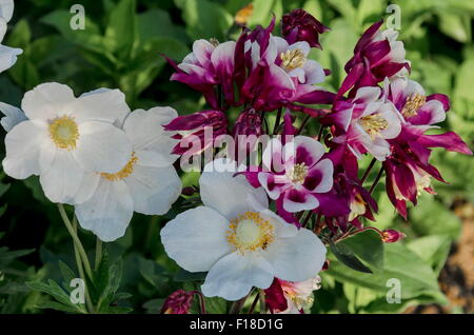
Prompt: the white anemone flower at [239, 237], width
Response: ~6.2 cm

Prompt: is the green leaf at [397, 270] thinner than 1 cm across
Return a boolean.
Response: false

Prompt: 3 cm of clearance, enough for the flower center disc at [250, 232]? Return a boolean.
Response: true

Prompt: Estimate the distance from the camera to the cluster of purple flowers.
Response: ~43.1 cm

Prompt: Compute the real length of the cluster of purple flowers.
Response: ~12.8 cm

